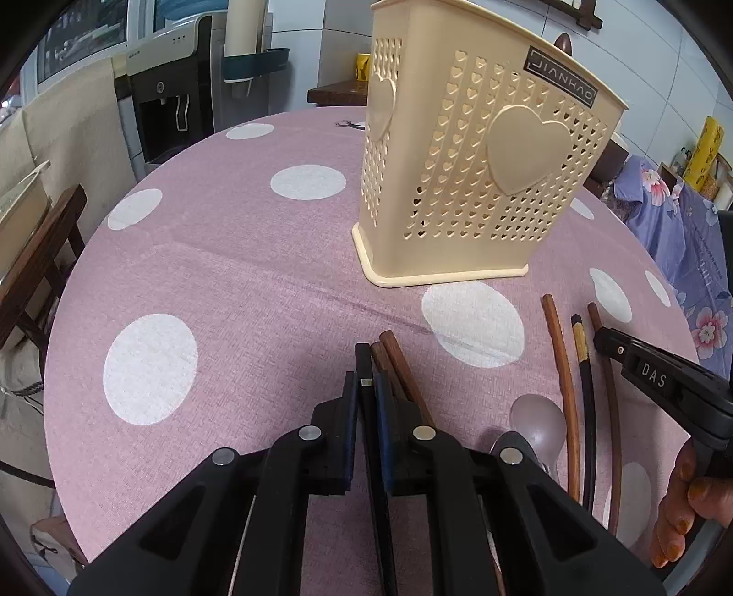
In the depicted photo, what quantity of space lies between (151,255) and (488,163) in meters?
0.227

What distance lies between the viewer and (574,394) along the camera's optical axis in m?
0.137

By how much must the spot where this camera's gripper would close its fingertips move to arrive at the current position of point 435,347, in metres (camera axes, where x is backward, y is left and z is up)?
(-0.017, -0.037, 0.013)

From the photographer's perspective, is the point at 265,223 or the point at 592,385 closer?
the point at 592,385

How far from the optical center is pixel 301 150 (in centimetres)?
27.9

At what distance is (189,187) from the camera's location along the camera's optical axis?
8.64 inches

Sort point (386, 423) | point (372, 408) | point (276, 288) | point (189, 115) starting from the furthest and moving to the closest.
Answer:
point (189, 115), point (276, 288), point (372, 408), point (386, 423)

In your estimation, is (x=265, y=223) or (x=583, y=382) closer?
(x=583, y=382)

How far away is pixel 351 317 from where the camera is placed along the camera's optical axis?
15.3 centimetres

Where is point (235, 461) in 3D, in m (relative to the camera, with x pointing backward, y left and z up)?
(-0.060, 0.035, -0.041)

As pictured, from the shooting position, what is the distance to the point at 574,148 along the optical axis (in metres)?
0.103

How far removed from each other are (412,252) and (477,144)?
0.231ft

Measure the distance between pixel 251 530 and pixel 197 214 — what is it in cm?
23.1

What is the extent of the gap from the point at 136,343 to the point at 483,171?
0.209 m

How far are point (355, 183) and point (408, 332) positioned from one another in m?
0.159

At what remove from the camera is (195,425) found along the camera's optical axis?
0.106 metres

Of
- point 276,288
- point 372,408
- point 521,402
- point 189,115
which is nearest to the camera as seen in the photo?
point 372,408

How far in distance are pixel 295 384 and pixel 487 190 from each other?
0.134m

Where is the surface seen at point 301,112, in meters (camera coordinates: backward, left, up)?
(-0.383, 0.111, 0.331)

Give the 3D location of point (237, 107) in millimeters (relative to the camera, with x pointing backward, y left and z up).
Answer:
(-538, 338, 520)

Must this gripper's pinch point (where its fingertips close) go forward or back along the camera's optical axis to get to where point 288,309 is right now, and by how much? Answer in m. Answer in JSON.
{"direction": "forward", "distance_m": 0.020}

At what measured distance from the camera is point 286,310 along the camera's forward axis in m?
0.150

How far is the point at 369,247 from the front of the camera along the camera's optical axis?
0.166m

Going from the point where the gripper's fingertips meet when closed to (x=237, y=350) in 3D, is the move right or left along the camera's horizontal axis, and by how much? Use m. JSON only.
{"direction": "left", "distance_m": 0.066}

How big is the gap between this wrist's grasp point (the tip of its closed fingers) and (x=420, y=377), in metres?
0.028

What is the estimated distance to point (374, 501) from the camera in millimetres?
93

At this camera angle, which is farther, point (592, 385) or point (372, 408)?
point (592, 385)
